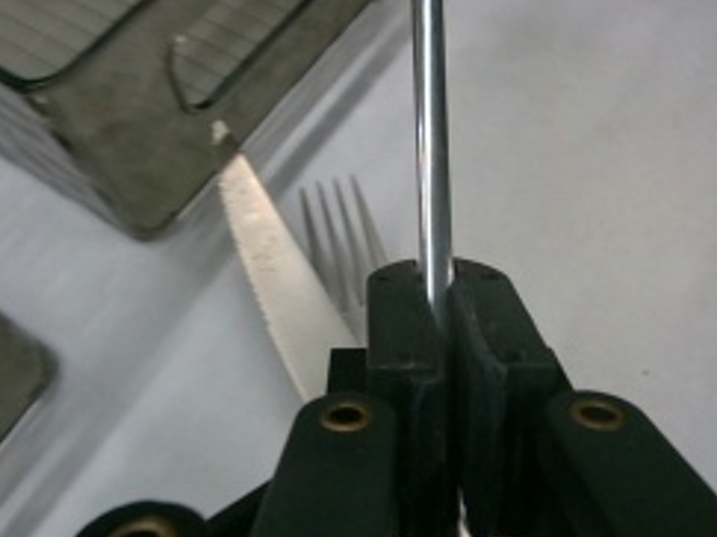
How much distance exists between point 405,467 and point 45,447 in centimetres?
15.0

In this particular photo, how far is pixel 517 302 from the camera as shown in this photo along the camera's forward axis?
92 mm

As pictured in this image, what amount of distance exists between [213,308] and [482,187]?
0.323 ft

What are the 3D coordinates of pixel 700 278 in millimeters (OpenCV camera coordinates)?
(108, 3, 198)

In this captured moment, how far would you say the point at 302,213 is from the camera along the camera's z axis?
0.219 metres

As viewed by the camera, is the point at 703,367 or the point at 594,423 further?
the point at 703,367

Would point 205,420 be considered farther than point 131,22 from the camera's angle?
Yes

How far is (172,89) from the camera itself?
18.4cm

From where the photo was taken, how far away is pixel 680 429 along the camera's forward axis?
0.178 m

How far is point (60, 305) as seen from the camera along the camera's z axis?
0.687 feet

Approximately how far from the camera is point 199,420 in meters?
0.190

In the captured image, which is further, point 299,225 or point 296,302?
point 299,225

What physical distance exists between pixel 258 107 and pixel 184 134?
0.119 ft

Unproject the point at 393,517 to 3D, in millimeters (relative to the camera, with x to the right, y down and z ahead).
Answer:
(3, 24, 61)

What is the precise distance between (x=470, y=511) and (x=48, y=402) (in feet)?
0.510

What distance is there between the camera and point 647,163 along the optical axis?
8.63 inches

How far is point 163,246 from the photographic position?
0.217 meters

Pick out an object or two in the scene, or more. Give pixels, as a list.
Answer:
- slim metal rod (429, 104)
